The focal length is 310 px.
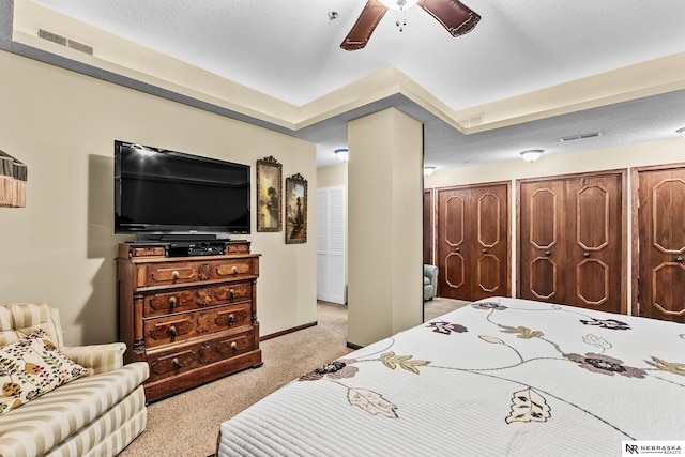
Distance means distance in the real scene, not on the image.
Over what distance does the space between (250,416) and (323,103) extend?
3.28 m

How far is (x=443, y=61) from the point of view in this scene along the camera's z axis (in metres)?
2.78

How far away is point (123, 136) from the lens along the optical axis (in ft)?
8.47

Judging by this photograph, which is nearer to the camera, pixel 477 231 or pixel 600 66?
pixel 600 66

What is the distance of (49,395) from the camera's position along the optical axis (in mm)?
1576

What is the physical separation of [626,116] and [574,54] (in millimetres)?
1097

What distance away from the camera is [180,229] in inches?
103

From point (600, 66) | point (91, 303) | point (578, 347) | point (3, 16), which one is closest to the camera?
point (578, 347)

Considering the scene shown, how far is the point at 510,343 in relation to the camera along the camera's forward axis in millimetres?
1455

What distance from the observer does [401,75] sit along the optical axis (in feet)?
9.50

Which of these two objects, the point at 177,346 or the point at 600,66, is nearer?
the point at 177,346

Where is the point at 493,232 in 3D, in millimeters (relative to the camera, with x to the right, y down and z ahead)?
(2622, 74, 5363)

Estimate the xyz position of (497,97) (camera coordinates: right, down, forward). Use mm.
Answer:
(1792, -1513, 3590)

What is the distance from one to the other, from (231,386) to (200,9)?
2.81 m

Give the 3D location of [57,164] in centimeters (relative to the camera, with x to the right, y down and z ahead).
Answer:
(-210, -47, 228)

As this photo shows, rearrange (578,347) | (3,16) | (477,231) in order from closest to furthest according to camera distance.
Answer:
1. (578,347)
2. (3,16)
3. (477,231)

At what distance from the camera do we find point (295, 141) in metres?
3.96

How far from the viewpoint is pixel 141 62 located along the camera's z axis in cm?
261

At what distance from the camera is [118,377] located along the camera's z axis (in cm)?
177

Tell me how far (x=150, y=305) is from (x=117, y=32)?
214cm

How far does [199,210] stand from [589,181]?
5220 millimetres

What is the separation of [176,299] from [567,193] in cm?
534

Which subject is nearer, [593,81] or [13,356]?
[13,356]
